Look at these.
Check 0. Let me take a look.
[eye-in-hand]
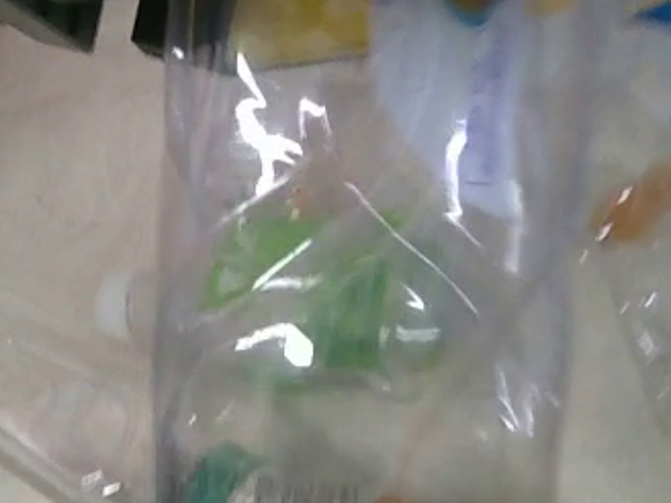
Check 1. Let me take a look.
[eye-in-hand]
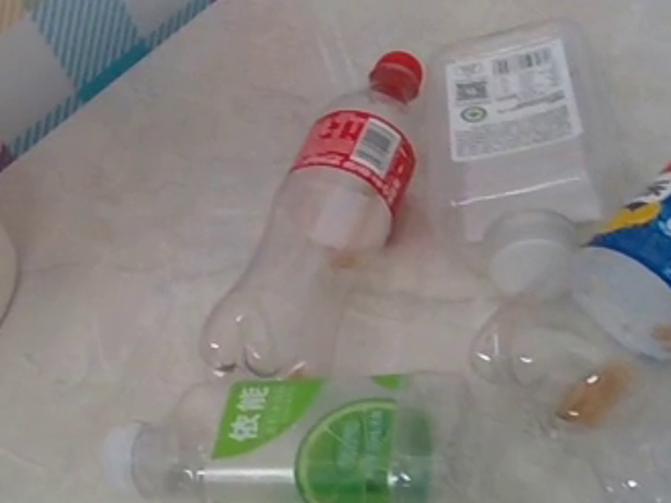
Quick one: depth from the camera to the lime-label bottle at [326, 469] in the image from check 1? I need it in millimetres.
Around 289 mm

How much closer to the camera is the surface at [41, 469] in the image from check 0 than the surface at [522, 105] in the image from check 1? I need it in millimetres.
62 mm

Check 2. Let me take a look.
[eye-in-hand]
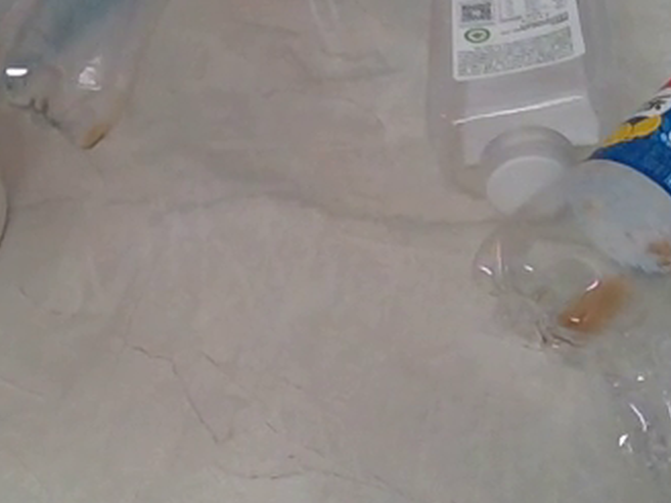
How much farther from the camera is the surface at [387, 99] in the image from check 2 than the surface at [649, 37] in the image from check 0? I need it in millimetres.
231 mm

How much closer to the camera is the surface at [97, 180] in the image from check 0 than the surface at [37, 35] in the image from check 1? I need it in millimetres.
273 mm

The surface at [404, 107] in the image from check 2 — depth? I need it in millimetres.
Around 481 mm

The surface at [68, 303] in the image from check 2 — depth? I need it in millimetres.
Around 450 mm

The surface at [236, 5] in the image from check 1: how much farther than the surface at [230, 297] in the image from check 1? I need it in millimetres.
Around 368 mm

